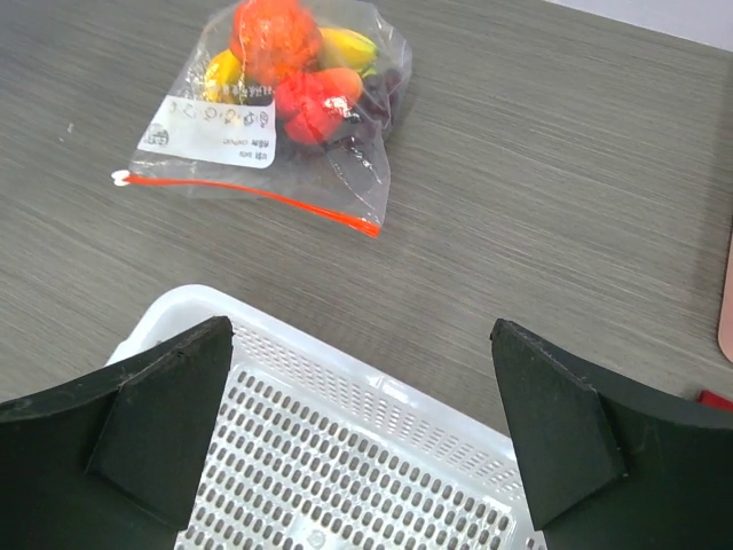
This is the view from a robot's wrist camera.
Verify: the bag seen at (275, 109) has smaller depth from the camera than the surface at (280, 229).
Yes
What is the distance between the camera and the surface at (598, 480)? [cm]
Around 8.1cm
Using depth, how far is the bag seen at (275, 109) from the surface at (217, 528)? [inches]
Around 13.9in
